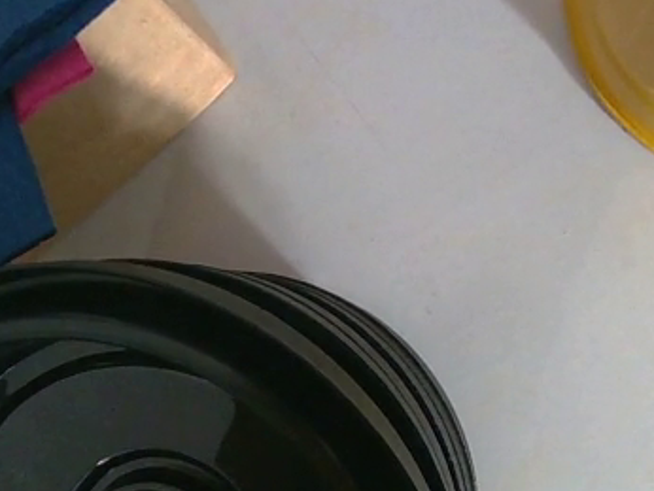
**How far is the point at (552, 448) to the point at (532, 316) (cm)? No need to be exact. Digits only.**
3

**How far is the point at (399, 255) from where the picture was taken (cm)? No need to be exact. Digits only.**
16

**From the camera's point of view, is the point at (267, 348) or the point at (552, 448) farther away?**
point at (552, 448)

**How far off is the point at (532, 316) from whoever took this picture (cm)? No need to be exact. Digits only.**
15

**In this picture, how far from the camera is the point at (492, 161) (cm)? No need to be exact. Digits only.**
16

